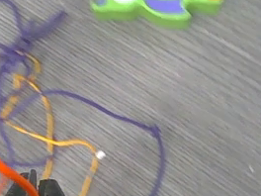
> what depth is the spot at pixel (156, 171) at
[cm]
roughly 24.7cm
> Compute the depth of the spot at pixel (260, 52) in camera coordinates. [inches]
roughly 10.0in
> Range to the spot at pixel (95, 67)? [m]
roughly 0.258m
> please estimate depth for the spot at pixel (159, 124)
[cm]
roughly 25.1cm
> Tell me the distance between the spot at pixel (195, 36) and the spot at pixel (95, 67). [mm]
roughly 59mm
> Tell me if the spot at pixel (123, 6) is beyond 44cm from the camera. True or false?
false
